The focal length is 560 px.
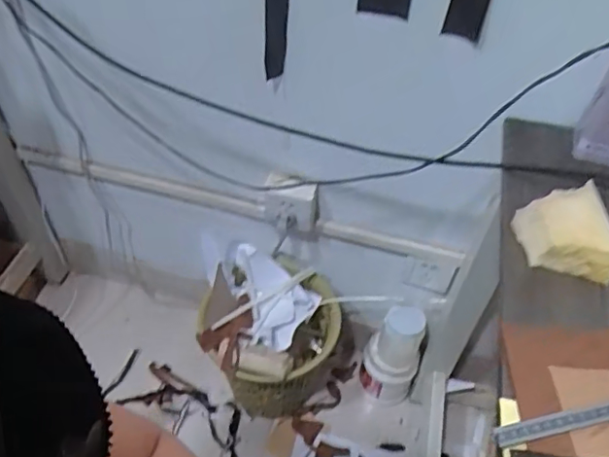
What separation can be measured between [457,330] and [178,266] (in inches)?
25.73

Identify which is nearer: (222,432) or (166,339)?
(222,432)

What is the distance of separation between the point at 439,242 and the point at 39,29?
0.682 m

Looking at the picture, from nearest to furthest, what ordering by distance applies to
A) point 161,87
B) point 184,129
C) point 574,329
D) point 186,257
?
point 574,329 → point 161,87 → point 184,129 → point 186,257

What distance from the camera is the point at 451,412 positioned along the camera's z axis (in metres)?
1.184

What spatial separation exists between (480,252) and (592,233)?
34.9 centimetres

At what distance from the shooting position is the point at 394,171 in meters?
0.716

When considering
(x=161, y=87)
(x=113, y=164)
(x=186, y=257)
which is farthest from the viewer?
(x=186, y=257)

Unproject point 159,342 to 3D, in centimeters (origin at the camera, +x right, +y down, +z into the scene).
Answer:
(-37.5, 29.6, 143.1)

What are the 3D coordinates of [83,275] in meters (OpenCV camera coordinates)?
(-0.552, 0.117, 1.362)

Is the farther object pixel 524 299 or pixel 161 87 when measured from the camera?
pixel 161 87

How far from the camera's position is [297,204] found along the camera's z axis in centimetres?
92.8

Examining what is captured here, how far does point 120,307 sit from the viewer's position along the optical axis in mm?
1396

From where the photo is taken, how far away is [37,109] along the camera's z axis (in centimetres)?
117.9

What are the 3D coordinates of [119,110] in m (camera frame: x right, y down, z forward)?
(-0.286, -0.183, 0.852)

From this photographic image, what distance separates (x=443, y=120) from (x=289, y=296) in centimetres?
41.4

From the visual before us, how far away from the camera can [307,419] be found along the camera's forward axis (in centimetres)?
118.0

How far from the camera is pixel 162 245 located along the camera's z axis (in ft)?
4.142

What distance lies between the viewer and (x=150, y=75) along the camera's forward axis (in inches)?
27.17

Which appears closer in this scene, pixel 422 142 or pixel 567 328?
pixel 567 328

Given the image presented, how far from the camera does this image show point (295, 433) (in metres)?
1.161

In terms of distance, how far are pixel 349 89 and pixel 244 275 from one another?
39.2 centimetres

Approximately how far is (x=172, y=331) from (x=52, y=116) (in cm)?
59.6
